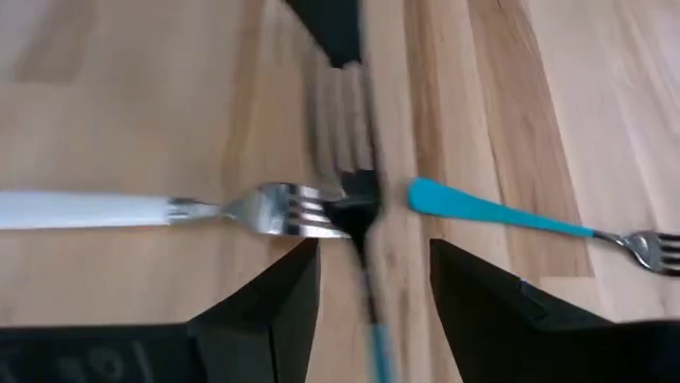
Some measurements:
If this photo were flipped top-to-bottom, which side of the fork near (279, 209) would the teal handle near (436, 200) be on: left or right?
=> Right.
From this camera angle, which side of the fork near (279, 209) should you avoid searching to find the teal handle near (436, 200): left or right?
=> Left.
